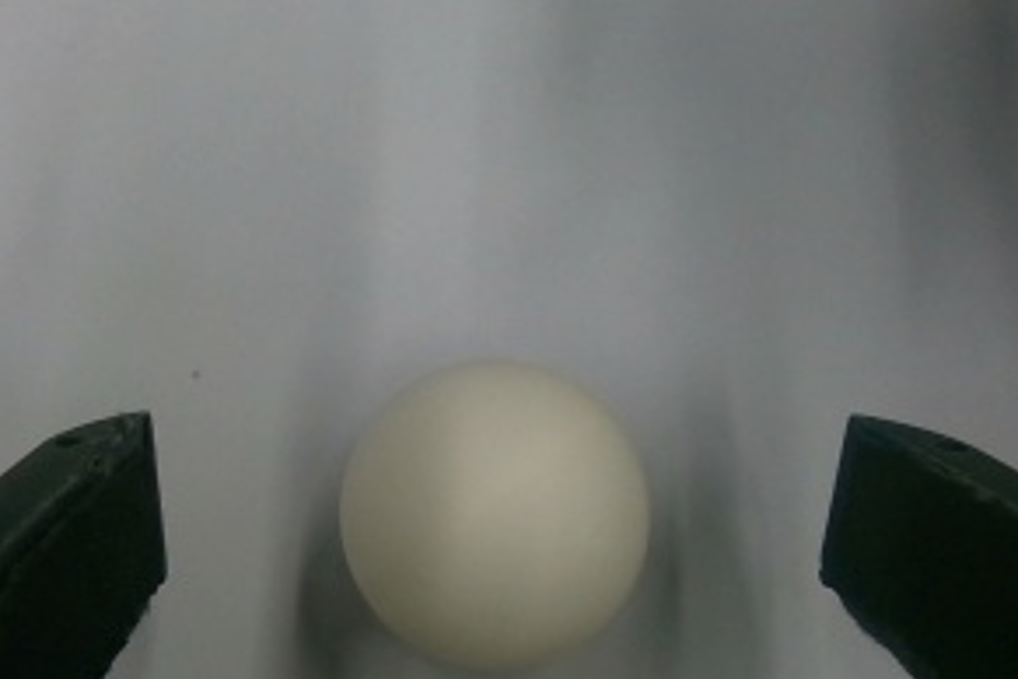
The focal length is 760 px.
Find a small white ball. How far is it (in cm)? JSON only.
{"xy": [491, 512], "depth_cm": 8.7}
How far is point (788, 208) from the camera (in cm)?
13.4
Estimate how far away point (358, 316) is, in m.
0.138
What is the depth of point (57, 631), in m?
0.070
